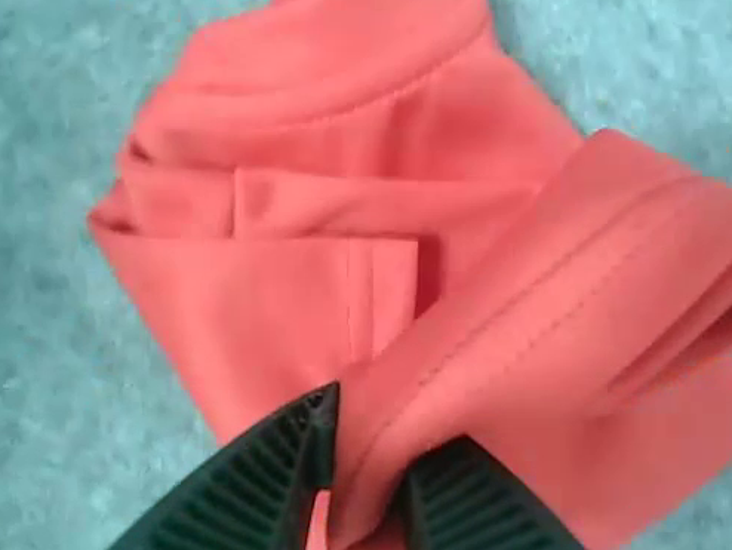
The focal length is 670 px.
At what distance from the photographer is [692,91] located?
18.6cm

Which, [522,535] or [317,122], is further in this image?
[317,122]

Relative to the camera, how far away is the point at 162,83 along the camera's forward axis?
18.0 centimetres

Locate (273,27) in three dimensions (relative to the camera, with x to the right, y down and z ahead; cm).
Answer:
(-2.3, -6.2, 17.2)

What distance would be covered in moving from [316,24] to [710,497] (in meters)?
0.185

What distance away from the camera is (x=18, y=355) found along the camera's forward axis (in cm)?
19.1

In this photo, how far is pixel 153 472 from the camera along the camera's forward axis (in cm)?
19.8

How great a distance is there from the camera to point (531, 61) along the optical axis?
18.3 centimetres

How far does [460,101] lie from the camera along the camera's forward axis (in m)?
0.170

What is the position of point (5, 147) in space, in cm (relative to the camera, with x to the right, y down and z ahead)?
(-9.3, -3.3, 18.2)

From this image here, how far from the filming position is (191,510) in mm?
94

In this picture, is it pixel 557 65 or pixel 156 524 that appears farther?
pixel 557 65

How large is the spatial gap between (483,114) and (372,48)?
0.033m

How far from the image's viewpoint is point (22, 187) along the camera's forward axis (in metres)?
0.183

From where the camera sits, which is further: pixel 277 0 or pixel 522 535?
pixel 277 0

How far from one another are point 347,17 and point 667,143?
96 millimetres

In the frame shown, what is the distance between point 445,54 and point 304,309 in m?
0.074

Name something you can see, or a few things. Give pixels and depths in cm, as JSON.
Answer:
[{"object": "red shirt", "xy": [350, 221], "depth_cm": 17.1}]
